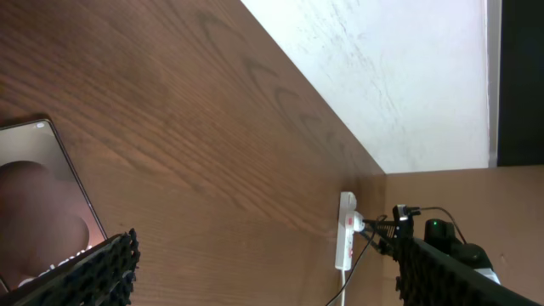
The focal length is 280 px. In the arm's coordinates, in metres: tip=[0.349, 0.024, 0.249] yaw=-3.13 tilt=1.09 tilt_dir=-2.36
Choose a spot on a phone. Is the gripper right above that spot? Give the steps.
Phone: at (52, 229)
Going straight down, the gripper lands at: (38, 224)
Error right in the image ≈ 0.010 m
Error up in the image ≈ -0.004 m
Image right, in the arm's axes = (cos(yaw), sin(yaw)) = (cos(-3.13), sin(-3.13)) = (-1.000, -0.012)
Image up, in the arm's axes = (-sin(yaw), cos(yaw)) = (0.012, -1.000)
Move = error right * image right + error up * image up = 0.010 * (-1.000, -0.012) + (-0.004) * (0.012, -1.000) = (-0.010, 0.004) m
Target = tip + move = (0.349, 0.024) + (-0.010, 0.004) = (0.339, 0.028) m
Length of the move = sqrt((-0.010)^2 + 0.004^2) = 0.011 m
Lined up (within 0.02 m)? 0.011 < 0.02, so yes
